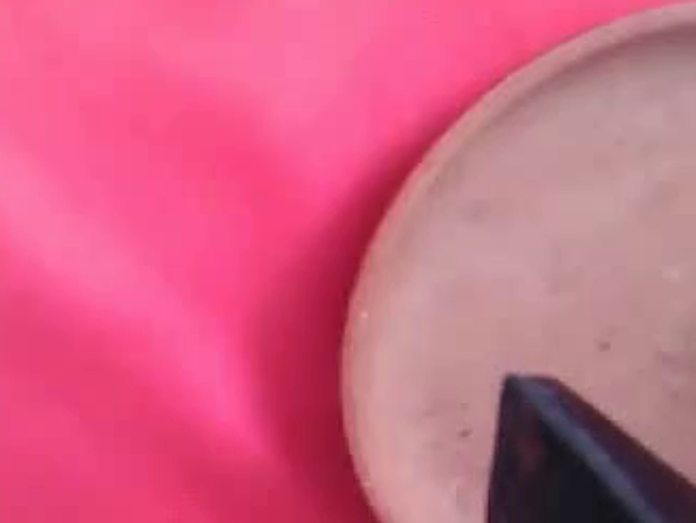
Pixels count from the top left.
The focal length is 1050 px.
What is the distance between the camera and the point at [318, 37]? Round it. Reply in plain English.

Judging by eye, the point at [318, 37] is 21 centimeters from the camera.

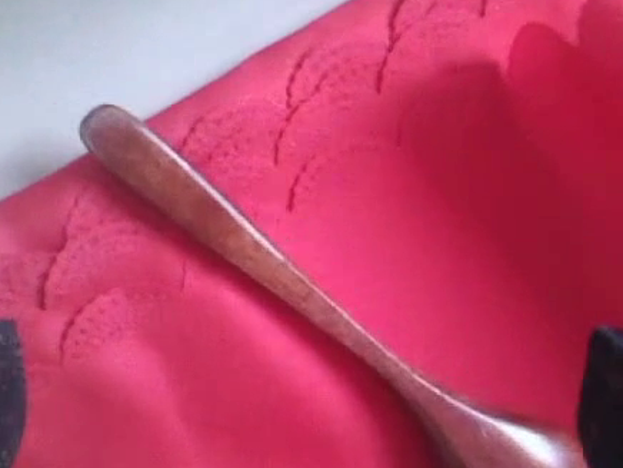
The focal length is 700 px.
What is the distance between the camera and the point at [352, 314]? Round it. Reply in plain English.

Judging by eye, the point at [352, 314] is 19 centimeters from the camera.

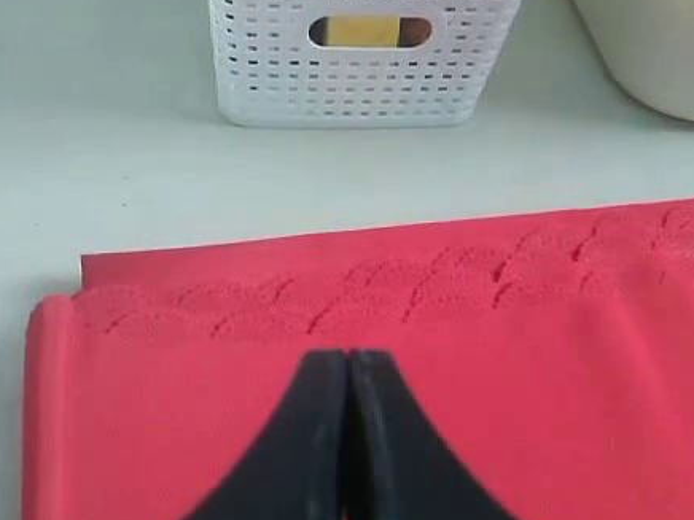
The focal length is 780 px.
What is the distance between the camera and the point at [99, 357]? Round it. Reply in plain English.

Judging by eye, the point at [99, 357] is 28 centimeters from the camera.

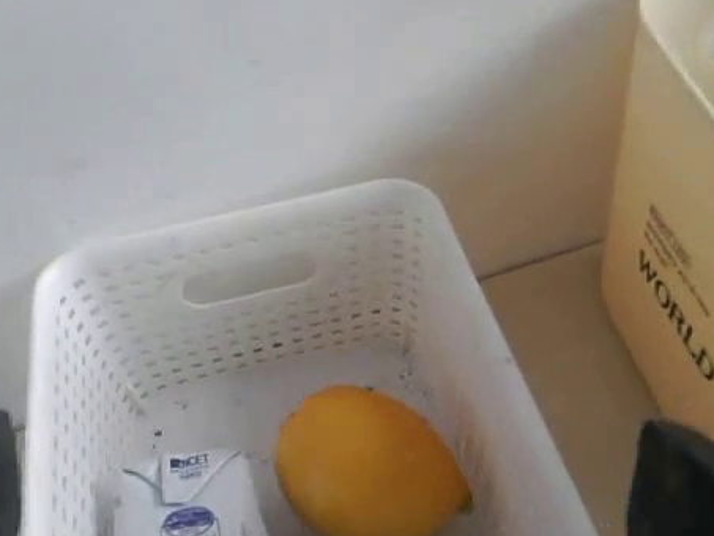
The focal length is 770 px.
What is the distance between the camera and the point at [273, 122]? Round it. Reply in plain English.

Judging by eye, the point at [273, 122] is 26 centimeters from the camera.

